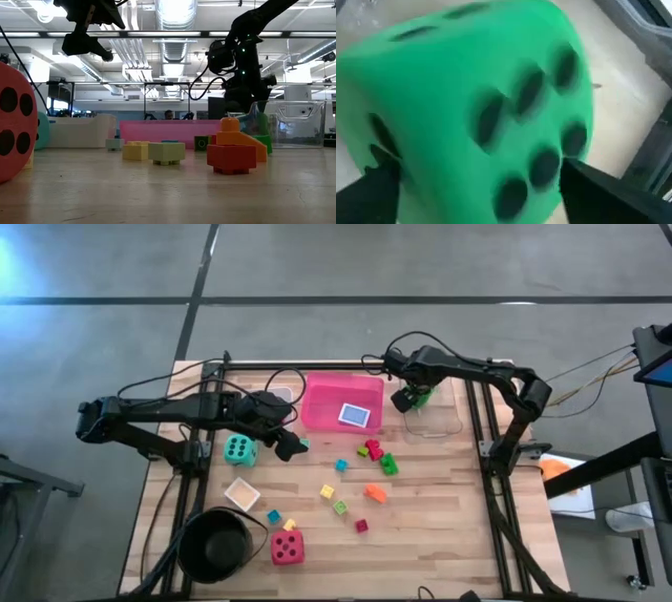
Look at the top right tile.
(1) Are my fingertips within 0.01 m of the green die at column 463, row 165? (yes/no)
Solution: No.
